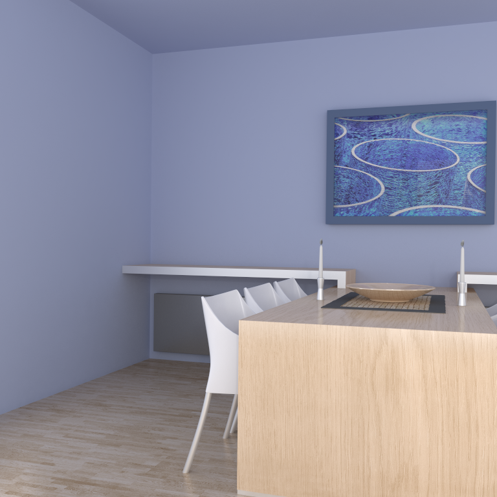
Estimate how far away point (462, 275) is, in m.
3.002
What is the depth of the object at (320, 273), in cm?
324.9
